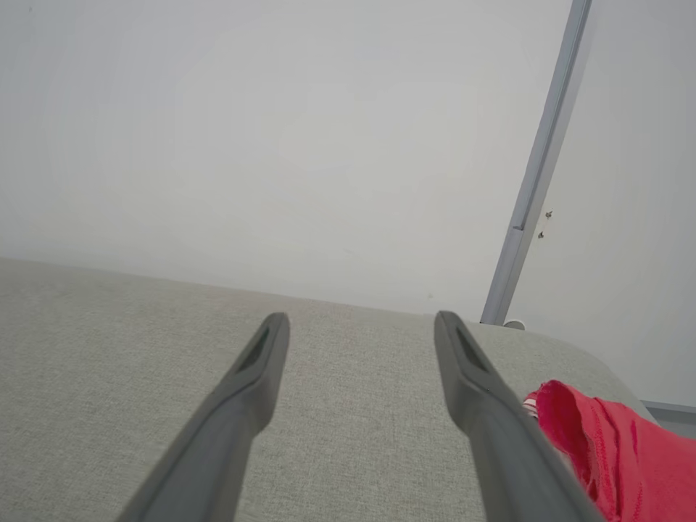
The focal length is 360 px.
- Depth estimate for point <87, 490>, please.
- 22.3 cm
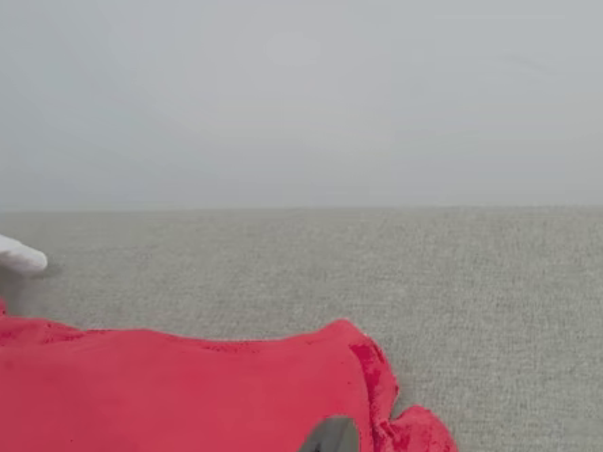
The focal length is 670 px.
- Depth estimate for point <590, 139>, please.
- 49.8 cm
